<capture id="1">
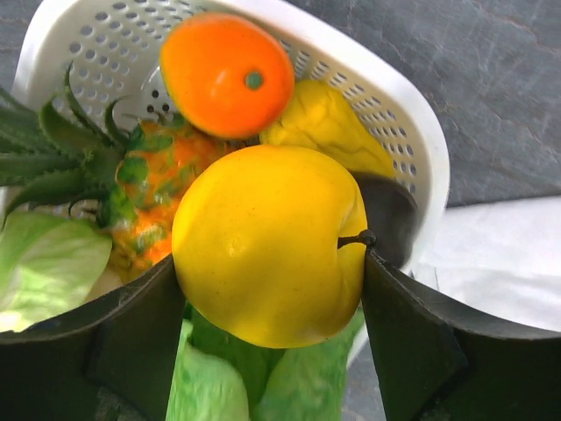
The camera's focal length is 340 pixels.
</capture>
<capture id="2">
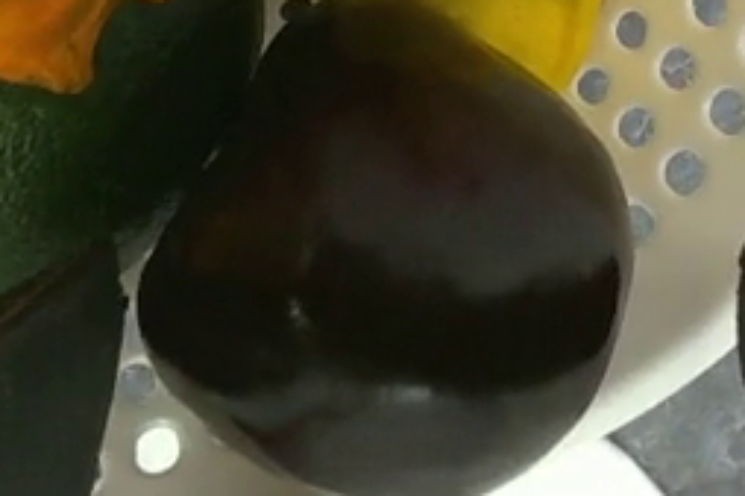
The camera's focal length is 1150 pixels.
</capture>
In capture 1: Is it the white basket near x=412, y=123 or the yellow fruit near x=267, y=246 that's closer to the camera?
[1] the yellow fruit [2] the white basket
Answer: 1
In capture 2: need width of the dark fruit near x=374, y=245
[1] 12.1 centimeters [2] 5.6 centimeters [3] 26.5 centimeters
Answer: 2
